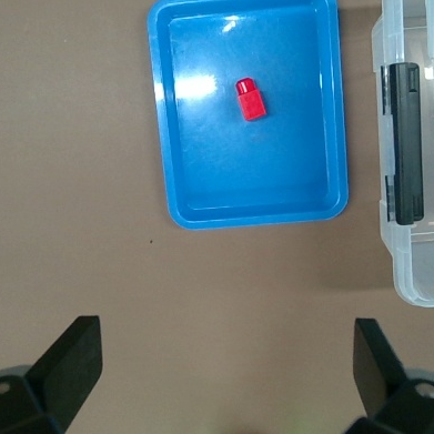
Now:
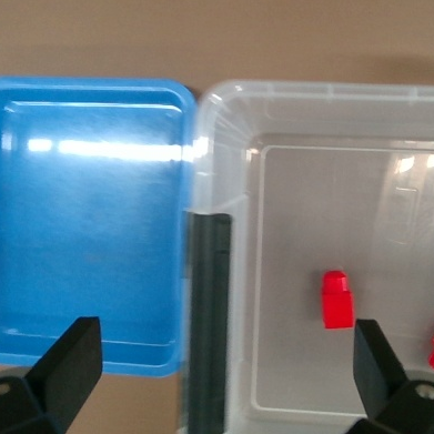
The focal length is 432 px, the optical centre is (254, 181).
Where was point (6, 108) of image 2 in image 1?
[170, 24]
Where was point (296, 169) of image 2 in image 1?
[413, 45]
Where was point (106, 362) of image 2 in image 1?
[283, 215]
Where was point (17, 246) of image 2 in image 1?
[193, 139]
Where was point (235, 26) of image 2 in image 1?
out of view
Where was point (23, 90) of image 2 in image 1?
[188, 6]
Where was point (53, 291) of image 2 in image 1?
[227, 170]
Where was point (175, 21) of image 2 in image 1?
out of view
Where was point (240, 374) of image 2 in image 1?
[383, 211]
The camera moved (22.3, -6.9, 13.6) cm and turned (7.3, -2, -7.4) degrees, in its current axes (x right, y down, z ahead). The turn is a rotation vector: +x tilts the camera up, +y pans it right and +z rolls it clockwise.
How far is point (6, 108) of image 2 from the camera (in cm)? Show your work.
Same point in image 1: (170, 24)
Lens distortion: small
Without the rotation = (170, 24) rotated by (-7.3, 2, 7.4) degrees = (205, 76)
Disparity in x = 205 - 6 = 199 px
Pixels from centre = 205 - 254 = -49 px
Depth = (focal length · move right - pixels from centre · move ahead) / disparity = (432 · 22.3 - (-49) · 13.6) / 199 = (9633.6 - (-666.4)) / 199 = 10300 / 199 = 51.8 cm
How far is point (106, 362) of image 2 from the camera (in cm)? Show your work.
Same point in image 1: (283, 215)
Lens distortion: small
Without the rotation = (283, 215) rotated by (-7.3, 2, 7.4) degrees = (291, 276)
Disparity in x = 291 - 106 = 185 px
Pixels from centre = 291 - 254 = 37 px
Depth = (focal length · move right - pixels from centre · move ahead) / disparity = (432 · 22.3 - 37 · 13.6) / 185 = (9633.6 - 503.2) / 185 = 9130.4 / 185 = 49.4 cm
